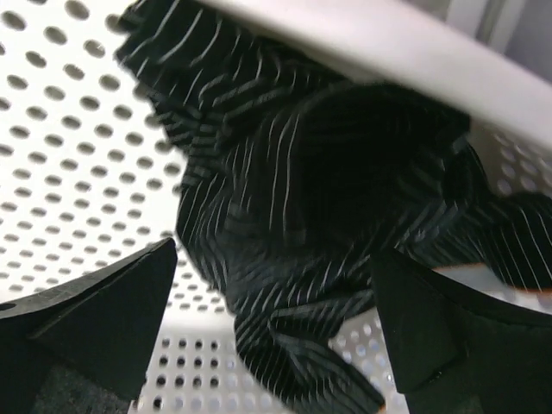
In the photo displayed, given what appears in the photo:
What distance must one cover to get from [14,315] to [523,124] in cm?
10.6

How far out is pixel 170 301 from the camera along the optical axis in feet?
0.71

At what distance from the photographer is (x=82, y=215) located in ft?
0.53

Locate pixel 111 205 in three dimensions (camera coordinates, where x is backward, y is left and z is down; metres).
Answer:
(-0.162, 0.082, 0.000)

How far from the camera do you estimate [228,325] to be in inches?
9.39

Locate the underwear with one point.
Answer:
(319, 198)

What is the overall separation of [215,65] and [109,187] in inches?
3.75

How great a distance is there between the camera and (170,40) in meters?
0.09

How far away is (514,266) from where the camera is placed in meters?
0.14

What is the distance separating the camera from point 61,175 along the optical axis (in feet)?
0.48

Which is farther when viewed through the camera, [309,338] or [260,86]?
[309,338]

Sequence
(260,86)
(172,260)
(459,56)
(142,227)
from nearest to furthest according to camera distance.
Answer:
(459,56), (260,86), (172,260), (142,227)

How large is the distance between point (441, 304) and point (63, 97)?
0.470 feet

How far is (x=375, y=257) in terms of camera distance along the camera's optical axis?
0.14 meters

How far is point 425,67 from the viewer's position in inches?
2.09

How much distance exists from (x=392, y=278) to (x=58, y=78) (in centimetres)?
13.8

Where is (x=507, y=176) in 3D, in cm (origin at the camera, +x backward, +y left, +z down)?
(-15.8, -10.6, -1.4)

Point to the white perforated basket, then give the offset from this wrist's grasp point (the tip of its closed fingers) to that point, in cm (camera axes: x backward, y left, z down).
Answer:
[69, 147], offset (1.0, 8.3, -4.3)

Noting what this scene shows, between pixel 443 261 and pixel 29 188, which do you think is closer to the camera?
pixel 29 188
